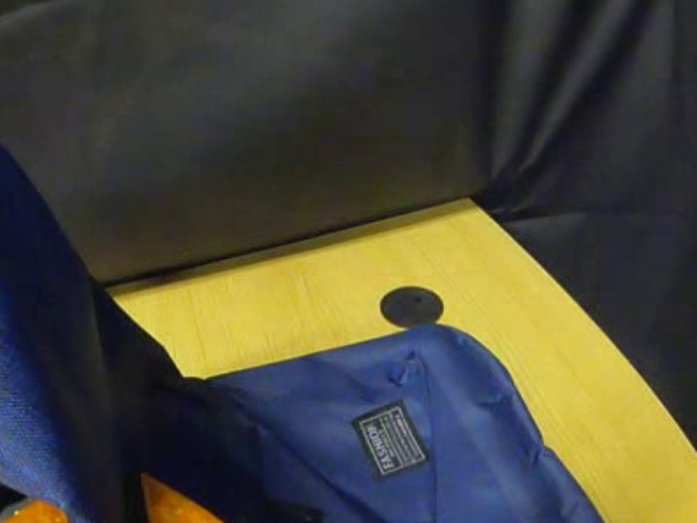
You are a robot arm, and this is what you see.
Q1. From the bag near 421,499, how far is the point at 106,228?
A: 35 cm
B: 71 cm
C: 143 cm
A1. A

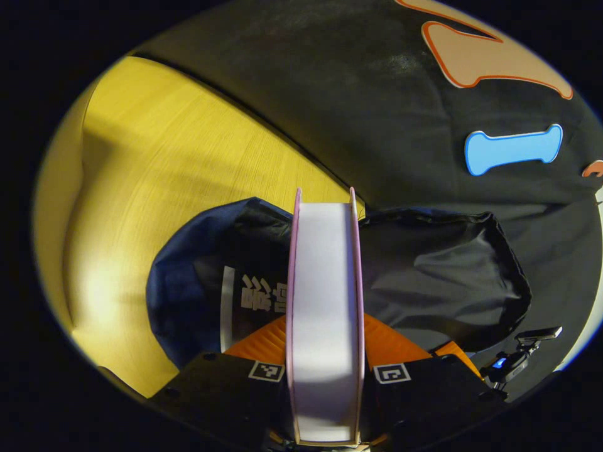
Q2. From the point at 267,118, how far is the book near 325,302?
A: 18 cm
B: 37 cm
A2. B

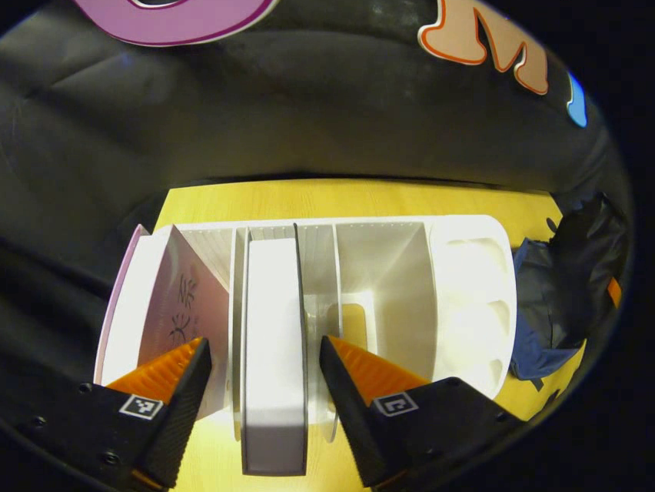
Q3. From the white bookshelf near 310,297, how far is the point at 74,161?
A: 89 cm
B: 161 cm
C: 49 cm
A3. C

